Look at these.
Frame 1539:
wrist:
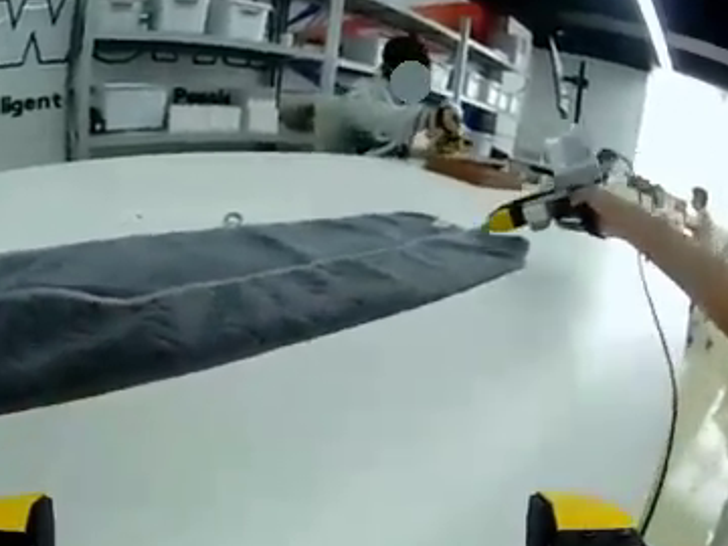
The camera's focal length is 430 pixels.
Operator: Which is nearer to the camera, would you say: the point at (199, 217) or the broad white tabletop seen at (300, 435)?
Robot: the broad white tabletop seen at (300, 435)
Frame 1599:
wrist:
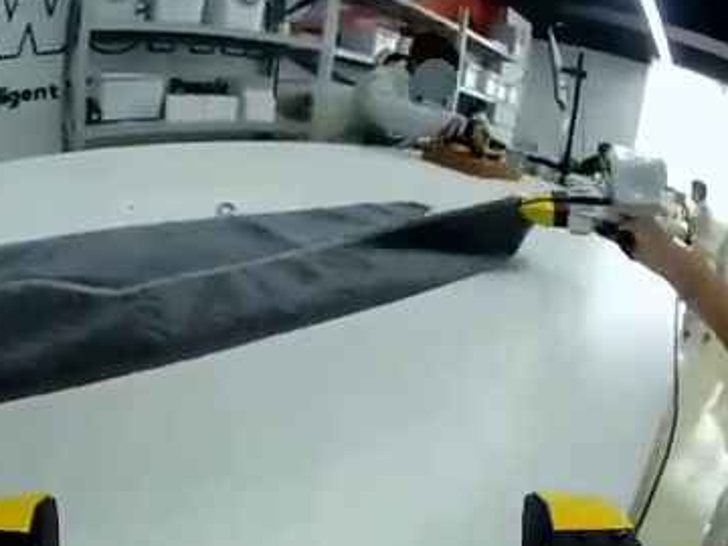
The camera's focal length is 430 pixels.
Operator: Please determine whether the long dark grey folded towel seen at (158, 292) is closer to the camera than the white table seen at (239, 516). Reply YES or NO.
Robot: NO
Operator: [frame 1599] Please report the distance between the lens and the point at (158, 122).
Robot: 2062 millimeters
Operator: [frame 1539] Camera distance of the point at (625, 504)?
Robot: 196 millimeters
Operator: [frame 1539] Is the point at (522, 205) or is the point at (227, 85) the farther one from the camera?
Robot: the point at (227, 85)
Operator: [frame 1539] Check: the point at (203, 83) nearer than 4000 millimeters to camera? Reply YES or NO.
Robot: YES
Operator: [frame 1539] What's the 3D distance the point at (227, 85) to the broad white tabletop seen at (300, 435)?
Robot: 3033 millimeters
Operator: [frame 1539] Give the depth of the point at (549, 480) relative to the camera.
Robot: 210 millimeters
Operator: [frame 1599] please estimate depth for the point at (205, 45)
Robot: 2499 millimeters
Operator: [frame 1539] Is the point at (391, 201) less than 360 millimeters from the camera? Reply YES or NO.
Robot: NO
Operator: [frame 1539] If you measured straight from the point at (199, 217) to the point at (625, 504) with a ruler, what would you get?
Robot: 547 millimeters
